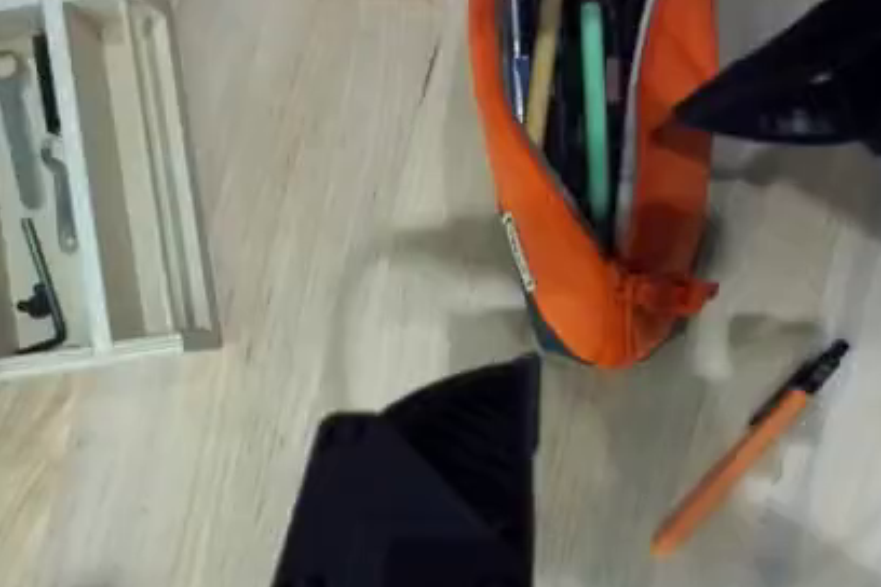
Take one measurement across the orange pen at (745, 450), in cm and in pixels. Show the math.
True span ≈ 14.9 cm
Opposite edges: (652, 553), (846, 341)
Span in the image = √((846 − 652)² + (553 − 341)²) = 287 px
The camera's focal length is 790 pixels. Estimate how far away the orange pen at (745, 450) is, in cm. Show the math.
Depth = focal length × true span / span in the image = 790 × 14.9 / 287 = 41.0 cm
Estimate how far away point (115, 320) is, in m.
0.386
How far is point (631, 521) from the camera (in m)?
0.415
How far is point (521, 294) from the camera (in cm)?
41.4
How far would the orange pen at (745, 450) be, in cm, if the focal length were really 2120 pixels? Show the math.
Depth = focal length × true span / span in the image = 2120 × 14.9 / 287 = 110.1 cm
